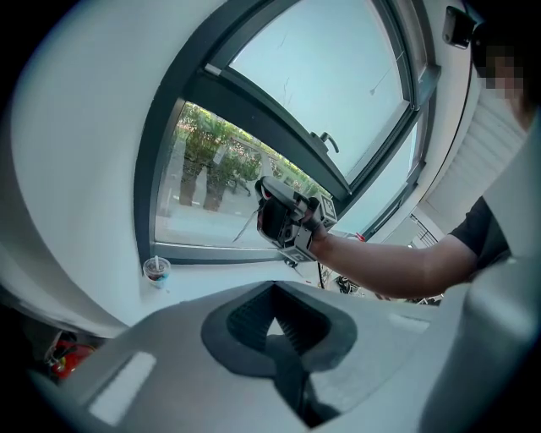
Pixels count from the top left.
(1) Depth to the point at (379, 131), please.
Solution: approx. 54.8cm
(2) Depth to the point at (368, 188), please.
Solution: approx. 70.1cm
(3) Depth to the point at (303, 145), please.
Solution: approx. 39.1cm
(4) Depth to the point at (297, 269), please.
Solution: approx. 97.0cm
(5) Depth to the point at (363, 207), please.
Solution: approx. 117.4cm
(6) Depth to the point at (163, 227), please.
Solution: approx. 45.8cm
